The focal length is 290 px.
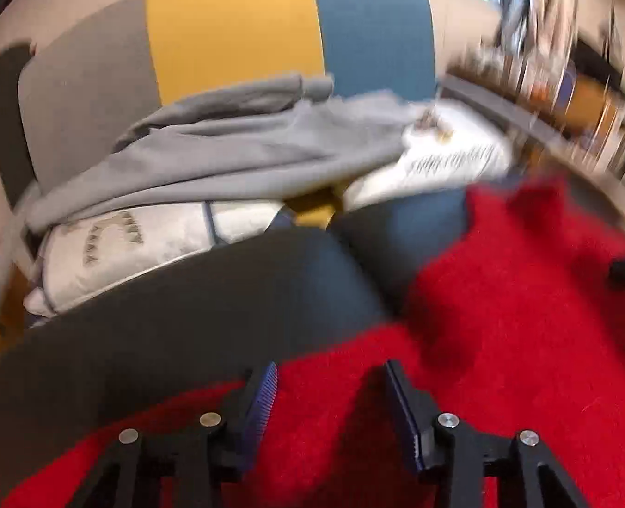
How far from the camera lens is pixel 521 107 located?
79.1 centimetres

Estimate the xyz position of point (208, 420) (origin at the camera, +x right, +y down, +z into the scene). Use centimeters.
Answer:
(-3.3, 5.0, 7.2)

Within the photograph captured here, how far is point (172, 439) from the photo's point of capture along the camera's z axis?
0.064 metres

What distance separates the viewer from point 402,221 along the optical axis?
0.711ft

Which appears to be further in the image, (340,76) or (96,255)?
(340,76)

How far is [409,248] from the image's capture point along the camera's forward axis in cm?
19.6

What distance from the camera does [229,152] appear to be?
16.81 inches

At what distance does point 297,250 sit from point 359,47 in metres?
0.648

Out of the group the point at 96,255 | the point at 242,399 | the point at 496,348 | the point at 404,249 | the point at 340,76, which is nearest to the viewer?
the point at 242,399

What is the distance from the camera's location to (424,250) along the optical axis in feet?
0.635

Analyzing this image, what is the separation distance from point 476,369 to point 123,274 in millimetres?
447

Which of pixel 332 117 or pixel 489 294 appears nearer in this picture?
pixel 489 294

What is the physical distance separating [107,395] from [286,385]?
125mm

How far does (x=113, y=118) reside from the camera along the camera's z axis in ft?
1.527

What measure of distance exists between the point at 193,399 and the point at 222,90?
1.738 feet

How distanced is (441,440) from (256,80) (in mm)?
580

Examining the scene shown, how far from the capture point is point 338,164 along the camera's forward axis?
43.8cm

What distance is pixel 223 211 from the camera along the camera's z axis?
40.8 centimetres

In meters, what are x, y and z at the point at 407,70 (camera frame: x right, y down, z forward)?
(0.249, -0.519, 0.636)

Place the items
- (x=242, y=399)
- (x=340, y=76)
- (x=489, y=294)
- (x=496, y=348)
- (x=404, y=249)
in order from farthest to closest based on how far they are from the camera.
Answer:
1. (x=340, y=76)
2. (x=404, y=249)
3. (x=489, y=294)
4. (x=496, y=348)
5. (x=242, y=399)

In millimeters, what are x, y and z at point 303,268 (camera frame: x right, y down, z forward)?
(-6, 9, 191)

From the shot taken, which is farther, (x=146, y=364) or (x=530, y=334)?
(x=146, y=364)

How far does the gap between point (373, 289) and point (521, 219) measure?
147 millimetres
